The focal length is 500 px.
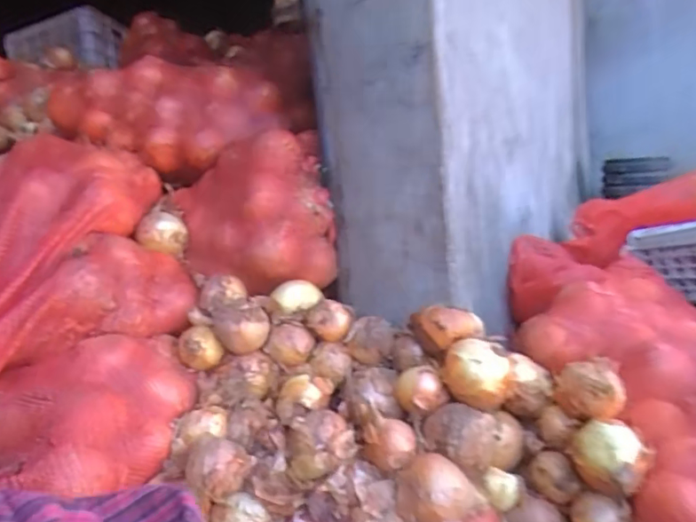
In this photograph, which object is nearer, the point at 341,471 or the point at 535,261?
the point at 341,471

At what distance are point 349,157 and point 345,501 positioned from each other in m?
0.574

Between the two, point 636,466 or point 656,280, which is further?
point 656,280

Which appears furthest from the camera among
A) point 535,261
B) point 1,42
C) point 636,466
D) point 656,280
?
point 1,42

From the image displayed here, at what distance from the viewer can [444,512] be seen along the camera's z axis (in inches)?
24.32

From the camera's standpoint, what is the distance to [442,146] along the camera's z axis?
84.4cm

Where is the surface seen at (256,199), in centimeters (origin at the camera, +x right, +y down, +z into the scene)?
(-16.8, -11.2, 91.4)

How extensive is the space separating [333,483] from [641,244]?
922 mm

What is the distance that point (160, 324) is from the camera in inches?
33.52

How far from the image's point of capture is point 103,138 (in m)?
1.101

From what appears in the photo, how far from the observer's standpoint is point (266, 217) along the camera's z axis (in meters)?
0.910

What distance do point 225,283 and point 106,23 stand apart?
1.768 m

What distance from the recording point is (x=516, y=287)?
1.152 m

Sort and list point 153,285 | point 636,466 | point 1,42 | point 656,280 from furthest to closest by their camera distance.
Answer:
1. point 1,42
2. point 656,280
3. point 153,285
4. point 636,466

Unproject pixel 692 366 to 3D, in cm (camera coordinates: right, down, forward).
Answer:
(50.2, 15.3, 74.0)

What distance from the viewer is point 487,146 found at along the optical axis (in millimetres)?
1147

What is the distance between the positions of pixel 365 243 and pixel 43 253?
0.548 metres

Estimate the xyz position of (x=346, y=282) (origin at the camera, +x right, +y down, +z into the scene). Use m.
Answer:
(-0.003, 0.042, 0.980)

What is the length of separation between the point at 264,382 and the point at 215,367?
3.32 inches

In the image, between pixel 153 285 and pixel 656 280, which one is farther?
pixel 656 280

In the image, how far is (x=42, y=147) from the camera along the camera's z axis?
1.025 m

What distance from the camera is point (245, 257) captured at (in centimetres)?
94.6

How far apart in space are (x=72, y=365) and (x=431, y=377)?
534 millimetres
